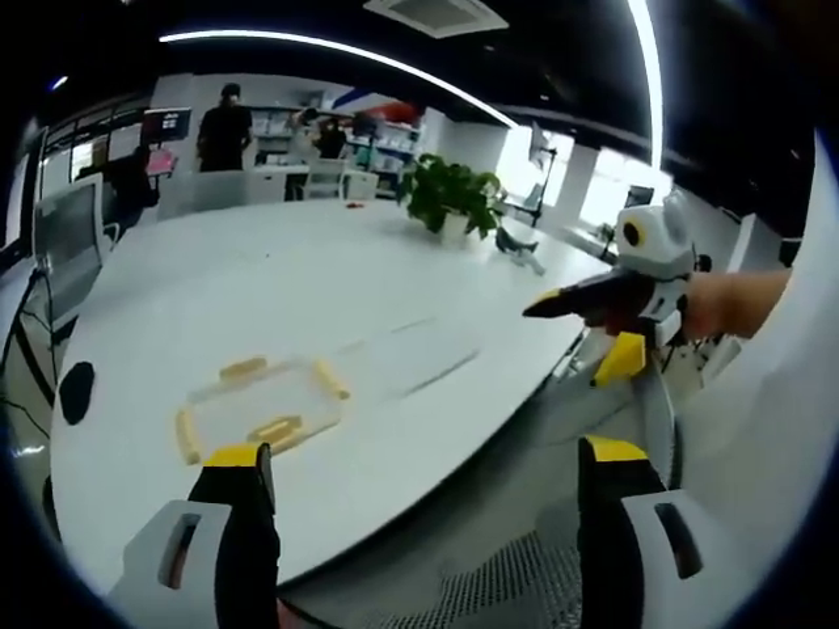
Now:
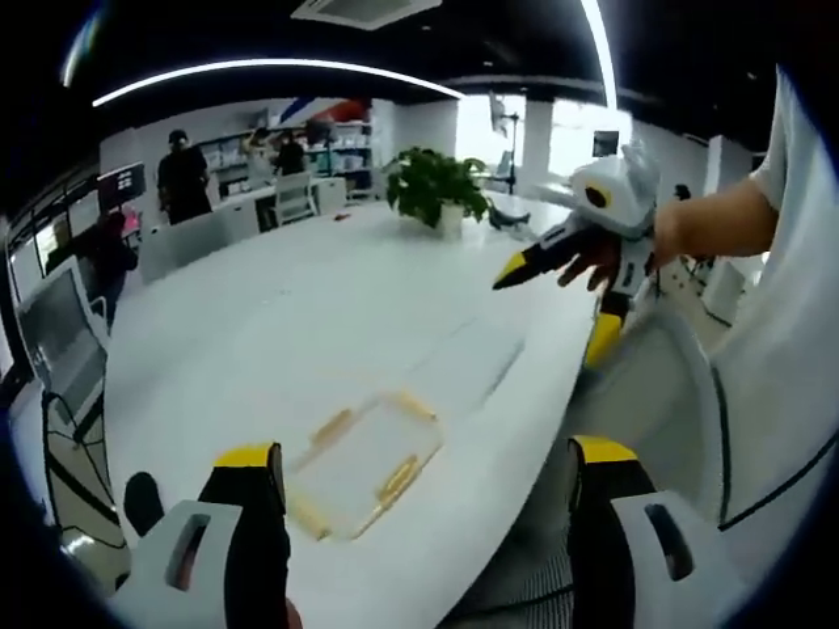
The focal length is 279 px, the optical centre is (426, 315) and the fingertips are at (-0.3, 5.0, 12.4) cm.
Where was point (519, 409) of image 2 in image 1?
[442, 413]
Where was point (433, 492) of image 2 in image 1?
[309, 463]
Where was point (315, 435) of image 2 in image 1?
[224, 370]
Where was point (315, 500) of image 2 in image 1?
[200, 429]
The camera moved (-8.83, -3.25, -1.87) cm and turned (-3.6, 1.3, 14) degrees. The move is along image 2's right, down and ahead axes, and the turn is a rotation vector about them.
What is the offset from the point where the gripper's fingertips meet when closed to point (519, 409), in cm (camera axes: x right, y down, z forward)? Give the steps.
In image 1: (442, 413)
Lens distortion: too large to triangulate
Estimated depth ≈ 34.2 cm
Right of the camera ≈ 12.4 cm
Down from the camera ≈ 12.5 cm
From the fingertips = (right, down, depth) - fingertips = (12.4, 12.5, 34.2) - (-0.3, 5.0, 12.4) = (12.7, 7.5, 21.8) cm
Is that point where the fingertips would close? no
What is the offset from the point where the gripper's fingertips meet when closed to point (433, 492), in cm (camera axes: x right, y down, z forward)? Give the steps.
In image 1: (309, 463)
Lens distortion: too large to triangulate
Estimated depth ≈ 24.8 cm
Right of the camera ≈ 0.7 cm
Down from the camera ≈ 18.3 cm
From the fingertips = (right, down, depth) - fingertips = (0.7, 18.3, 24.8) - (-0.3, 5.0, 12.4) = (1.0, 13.3, 12.4) cm
Is that point where the fingertips would close? no
